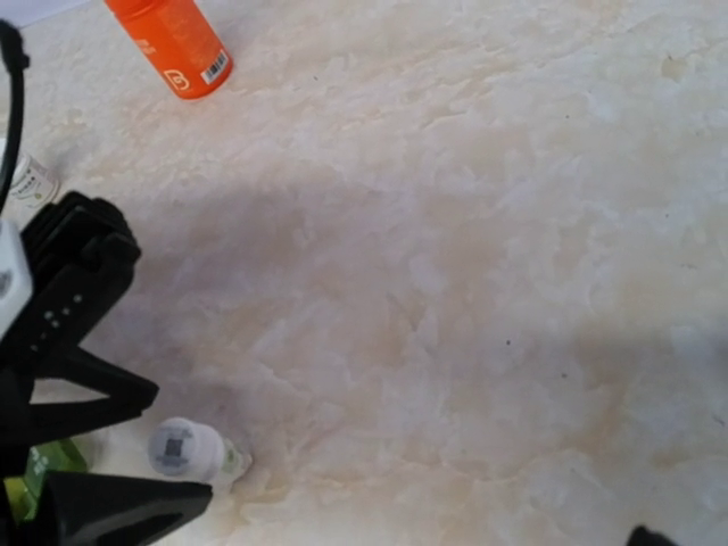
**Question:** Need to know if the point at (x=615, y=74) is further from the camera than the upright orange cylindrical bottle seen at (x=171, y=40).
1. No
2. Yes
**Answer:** 1. No

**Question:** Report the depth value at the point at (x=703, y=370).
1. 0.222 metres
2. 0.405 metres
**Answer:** 1. 0.222 metres

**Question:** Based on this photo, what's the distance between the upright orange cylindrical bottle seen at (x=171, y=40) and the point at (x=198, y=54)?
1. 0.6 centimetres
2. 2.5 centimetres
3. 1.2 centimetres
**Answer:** 2. 2.5 centimetres

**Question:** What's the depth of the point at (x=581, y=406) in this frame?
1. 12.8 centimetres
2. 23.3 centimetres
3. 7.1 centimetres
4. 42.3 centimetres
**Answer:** 2. 23.3 centimetres

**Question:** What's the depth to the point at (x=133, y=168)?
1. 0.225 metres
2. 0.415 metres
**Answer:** 2. 0.415 metres

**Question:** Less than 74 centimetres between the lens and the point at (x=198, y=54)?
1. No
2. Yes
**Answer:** 2. Yes

